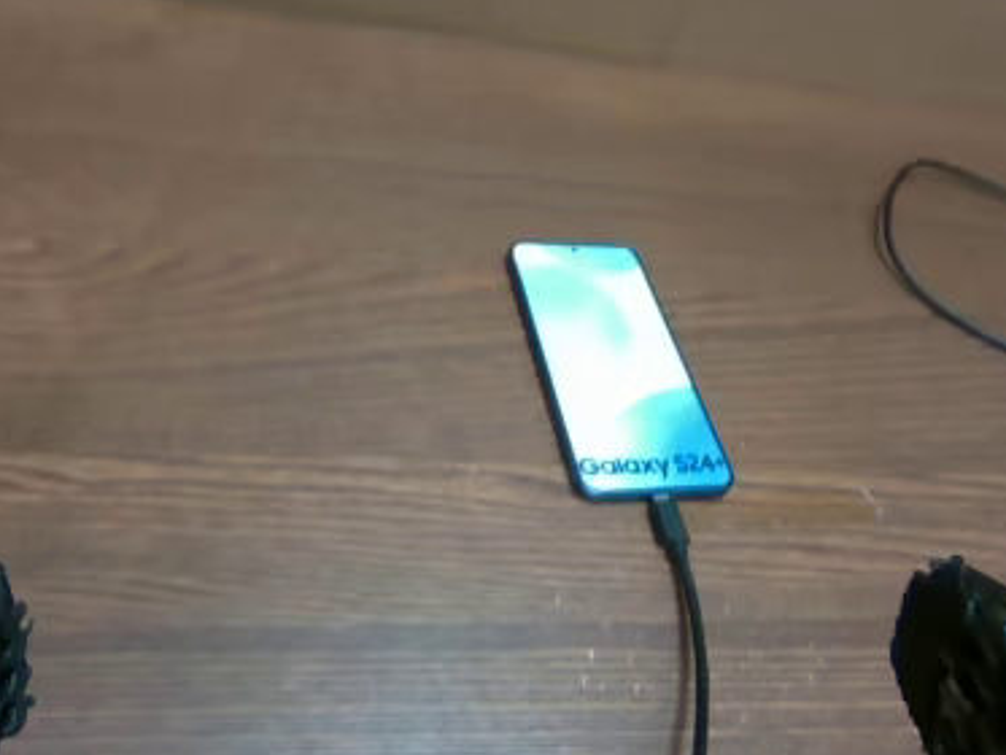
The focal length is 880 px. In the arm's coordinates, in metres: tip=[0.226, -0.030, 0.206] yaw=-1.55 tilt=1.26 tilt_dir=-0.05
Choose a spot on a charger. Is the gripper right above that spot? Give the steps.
Charger: pixel (670, 524)
Spot straight below the gripper: below the image
Gap right in the image: about 0.143 m
Gap up in the image: about 0.154 m
Image right, in the arm's axes = (cos(yaw), sin(yaw)) = (cos(-1.55), sin(-1.55)) = (0.021, -1.000)
Image up, in the arm's axes = (-sin(yaw), cos(yaw)) = (1.000, 0.021)
Move = gap right * image right + gap up * image up = 0.143 * (0.021, -1.000) + 0.154 * (1.000, 0.021) = (0.157, -0.140) m
Target = tip + move = (0.226, -0.030) + (0.157, -0.140) = (0.383, -0.170) m
Length of the move = sqrt(0.157^2 + (-0.140)^2) = 0.210 m
Lined up (within 0.02 m)? 0.210 >= 0.02, so no
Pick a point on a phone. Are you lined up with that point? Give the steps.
Phone: pixel (618, 368)
Spot straight below the gripper: below the image
Gap right in the image: about 0.131 m
Gap up in the image: about 0.235 m
Image right, in the arm's axes = (cos(yaw), sin(yaw)) = (cos(-1.55), sin(-1.55)) = (0.021, -1.000)
Image up, in the arm's axes = (-sin(yaw), cos(yaw)) = (1.000, 0.021)
Move = gap right * image right + gap up * image up = 0.131 * (0.021, -1.000) + 0.235 * (1.000, 0.021) = (0.238, -0.126) m
Target = tip + move = (0.226, -0.030) + (0.238, -0.126) = (0.464, -0.156) m
Length of the move = sqrt(0.238^2 + (-0.126)^2) = 0.269 m
Lined up (within 0.02 m)? 0.269 >= 0.02, so no
